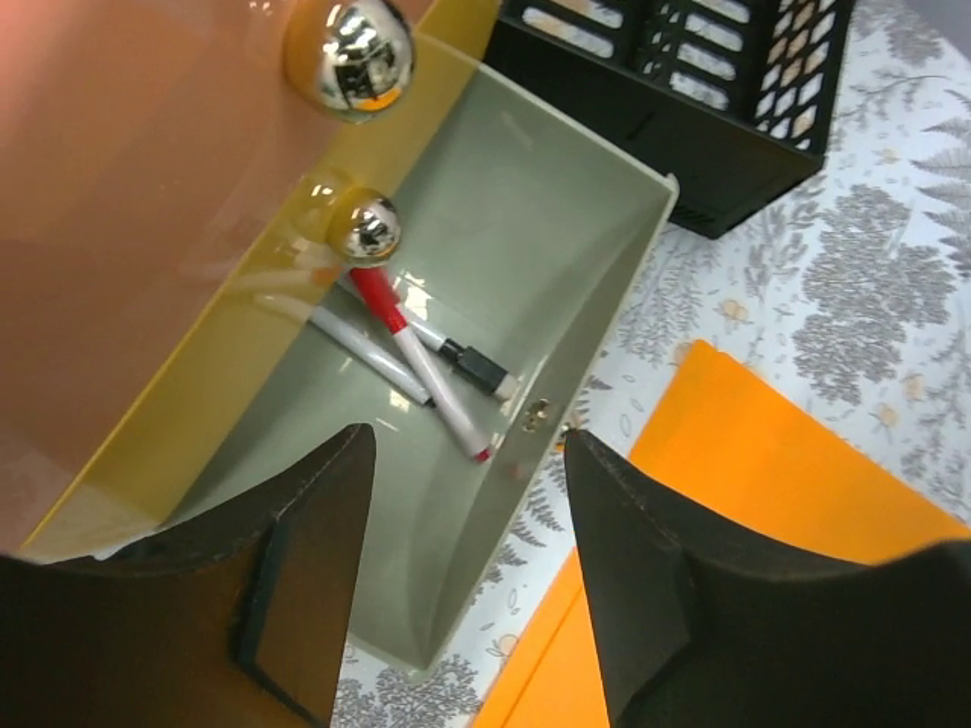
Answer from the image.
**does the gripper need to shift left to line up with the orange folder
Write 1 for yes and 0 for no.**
0

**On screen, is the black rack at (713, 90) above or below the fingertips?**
above

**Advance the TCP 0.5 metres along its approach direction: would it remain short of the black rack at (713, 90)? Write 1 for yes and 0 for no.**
0

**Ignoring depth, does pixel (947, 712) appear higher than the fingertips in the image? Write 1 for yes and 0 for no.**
0

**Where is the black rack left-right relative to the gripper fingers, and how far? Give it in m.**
right 0.153

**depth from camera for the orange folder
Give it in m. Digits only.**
0.332

